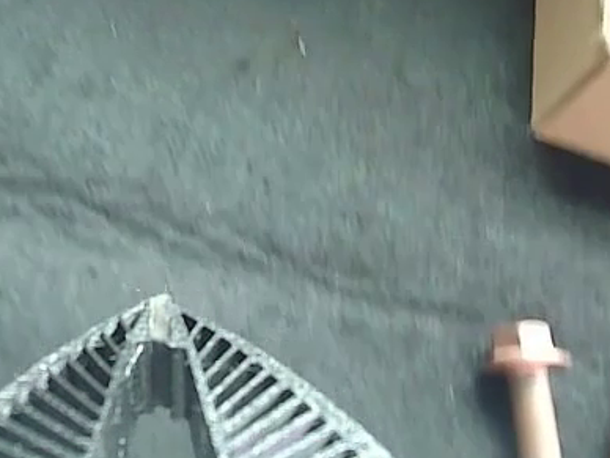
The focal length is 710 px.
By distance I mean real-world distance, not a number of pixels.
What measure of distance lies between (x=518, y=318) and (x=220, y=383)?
0.108m

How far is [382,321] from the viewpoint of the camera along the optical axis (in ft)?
0.596

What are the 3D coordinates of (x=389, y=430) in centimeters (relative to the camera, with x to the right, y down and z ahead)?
(1.9, 4.6, 17.0)

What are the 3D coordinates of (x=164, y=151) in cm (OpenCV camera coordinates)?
(-3.6, -2.0, 18.2)

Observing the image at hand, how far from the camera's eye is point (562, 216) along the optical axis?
21.7 centimetres

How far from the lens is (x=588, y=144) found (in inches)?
8.91

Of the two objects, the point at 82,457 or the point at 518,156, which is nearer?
the point at 82,457

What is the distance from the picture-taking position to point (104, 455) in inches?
3.87

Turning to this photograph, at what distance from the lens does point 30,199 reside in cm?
16.4

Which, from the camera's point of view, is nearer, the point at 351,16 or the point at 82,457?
the point at 82,457

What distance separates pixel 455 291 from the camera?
19.3cm

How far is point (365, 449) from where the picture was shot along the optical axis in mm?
96

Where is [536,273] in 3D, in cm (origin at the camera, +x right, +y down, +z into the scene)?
(6.3, 1.2, 20.4)

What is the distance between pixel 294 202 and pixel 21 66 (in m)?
0.080

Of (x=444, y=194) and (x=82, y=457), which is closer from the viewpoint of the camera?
(x=82, y=457)

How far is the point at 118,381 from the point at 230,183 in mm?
84

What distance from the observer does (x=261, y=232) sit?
0.181 metres

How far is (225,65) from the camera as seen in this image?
0.201m

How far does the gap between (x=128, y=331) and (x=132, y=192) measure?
6.0 cm

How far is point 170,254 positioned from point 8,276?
3.7 centimetres
